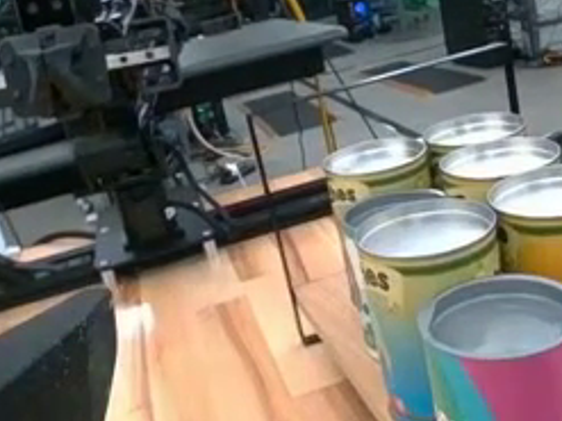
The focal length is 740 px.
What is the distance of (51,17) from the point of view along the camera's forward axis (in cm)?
57.4

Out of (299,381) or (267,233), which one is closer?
(299,381)

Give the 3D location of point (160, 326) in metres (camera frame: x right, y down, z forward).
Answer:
(-0.104, 0.100, 0.640)

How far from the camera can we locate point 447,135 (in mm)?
475

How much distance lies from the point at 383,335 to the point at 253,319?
0.865ft

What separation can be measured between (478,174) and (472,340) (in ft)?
0.44

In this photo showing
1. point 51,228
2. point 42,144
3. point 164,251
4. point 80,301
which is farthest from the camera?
point 42,144

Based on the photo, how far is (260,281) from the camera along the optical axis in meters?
0.68

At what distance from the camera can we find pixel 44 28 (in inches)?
22.05

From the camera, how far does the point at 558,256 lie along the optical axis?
13.05 inches

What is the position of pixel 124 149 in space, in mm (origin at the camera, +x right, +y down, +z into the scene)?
(-152, -60, 718)

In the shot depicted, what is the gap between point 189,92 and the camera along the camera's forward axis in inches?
43.72

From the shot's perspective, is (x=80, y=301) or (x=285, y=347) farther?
(x=285, y=347)

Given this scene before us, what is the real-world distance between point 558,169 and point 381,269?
0.12 metres

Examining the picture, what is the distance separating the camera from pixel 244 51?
1.15 meters

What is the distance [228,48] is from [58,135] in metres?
0.30

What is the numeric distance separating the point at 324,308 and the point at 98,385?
0.42 metres

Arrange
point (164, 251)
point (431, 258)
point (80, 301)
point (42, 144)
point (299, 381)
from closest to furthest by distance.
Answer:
point (80, 301) < point (431, 258) < point (299, 381) < point (164, 251) < point (42, 144)

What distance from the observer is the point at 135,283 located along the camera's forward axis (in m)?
0.74

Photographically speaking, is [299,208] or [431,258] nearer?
[431,258]

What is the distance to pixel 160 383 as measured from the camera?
21.73 inches

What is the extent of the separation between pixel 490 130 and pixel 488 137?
10 millimetres

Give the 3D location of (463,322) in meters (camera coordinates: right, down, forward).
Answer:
(0.075, 0.046, 0.303)
